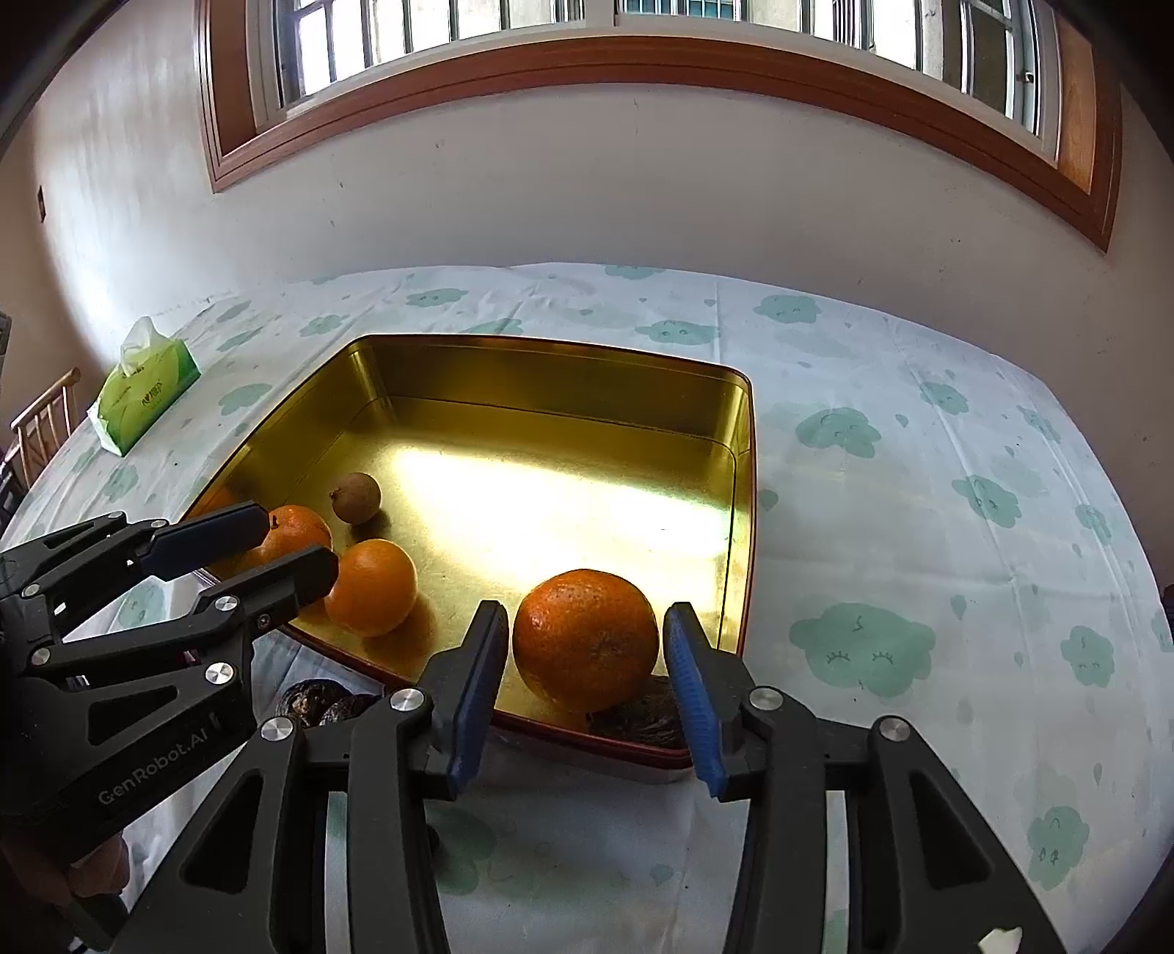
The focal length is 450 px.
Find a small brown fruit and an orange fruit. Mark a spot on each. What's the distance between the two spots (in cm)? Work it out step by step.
Small brown fruit: pixel (356, 494), depth ≈ 19.5 cm
Orange fruit: pixel (585, 627), depth ≈ 11.2 cm
Offset across the image ≈ 11.3 cm
Depth offset = 19.5 - 11.2 = 8.3 cm
Straight-line distance = √(offset across the image² + depth offset²) = √(11.3² + 8.3²) = 14.0 cm
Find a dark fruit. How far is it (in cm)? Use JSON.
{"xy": [348, 704], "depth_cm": 11.9}
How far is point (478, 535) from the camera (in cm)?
20.3
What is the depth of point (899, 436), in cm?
24.7
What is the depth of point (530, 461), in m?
0.23
